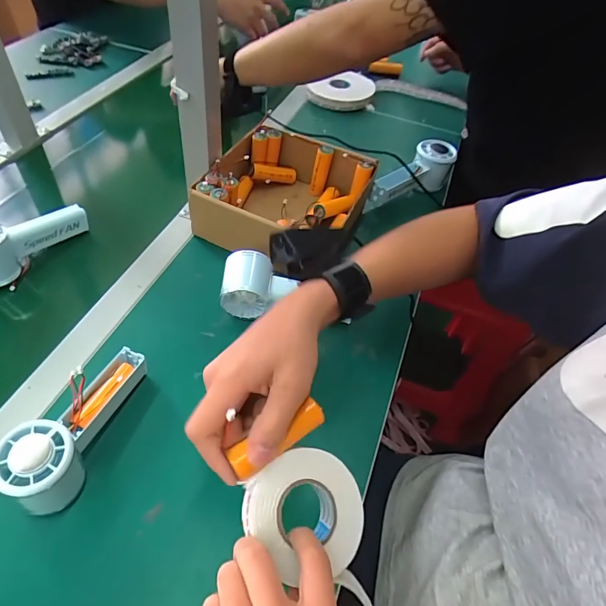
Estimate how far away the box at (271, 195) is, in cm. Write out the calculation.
Endpoints: (190, 186), (371, 186)
Actual size ≈ 24.4 cm
Apparent size = 371 - 190 = 181 px
Focal length ≈ 400 px
Depth = focal length · actual size / apparent size = 400 · 24.4 / 181 = 53.9 cm
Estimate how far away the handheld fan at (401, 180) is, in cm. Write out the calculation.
Endpoints: (364, 213), (448, 142)
Actual size ≈ 16.3 cm
Apparent size = √((448 - 364)² + (213 - 142)²) = 110 px
Depth = focal length · actual size / apparent size = 400 · 16.3 / 110 = 59.3 cm
